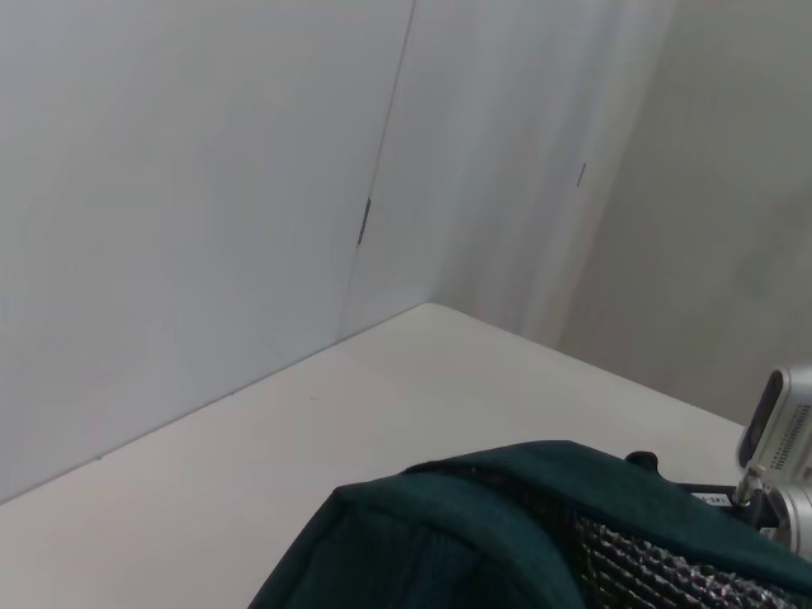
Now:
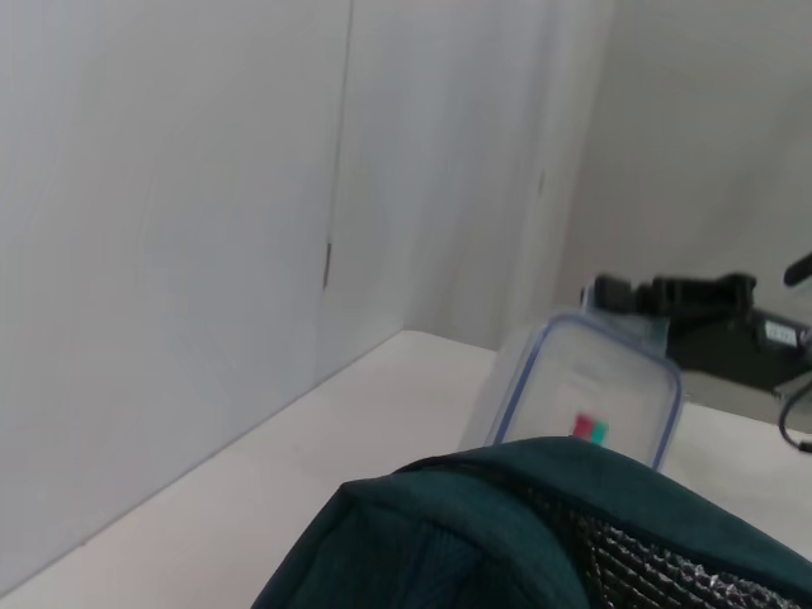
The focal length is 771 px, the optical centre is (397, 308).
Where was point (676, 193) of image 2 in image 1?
[716, 197]
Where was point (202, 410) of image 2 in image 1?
[226, 352]
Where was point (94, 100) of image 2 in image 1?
[157, 31]
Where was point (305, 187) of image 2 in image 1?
[349, 144]
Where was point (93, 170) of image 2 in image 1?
[149, 101]
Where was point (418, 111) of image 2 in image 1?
[468, 81]
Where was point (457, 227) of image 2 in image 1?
[492, 205]
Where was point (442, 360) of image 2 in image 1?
[462, 334]
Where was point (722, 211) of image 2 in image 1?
[760, 220]
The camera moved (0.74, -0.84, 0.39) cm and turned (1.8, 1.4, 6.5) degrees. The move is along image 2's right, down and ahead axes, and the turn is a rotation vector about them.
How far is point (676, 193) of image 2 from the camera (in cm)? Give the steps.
In image 1: (716, 197)
Lens distortion: small
Without the rotation = (716, 197) rotated by (-1.8, -1.4, -6.5) degrees = (680, 189)
Parallax in x = 680 - 676 = 4 px, too small to triangulate
Depth by eye ≈ 158.3 cm
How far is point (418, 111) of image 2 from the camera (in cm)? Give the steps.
In image 1: (468, 81)
Lens distortion: small
Without the rotation = (468, 81) rotated by (-1.8, -1.4, -6.5) degrees = (424, 102)
Parallax in y = 102 - 111 = -9 px, too small to triangulate
Depth by eye ≈ 78.5 cm
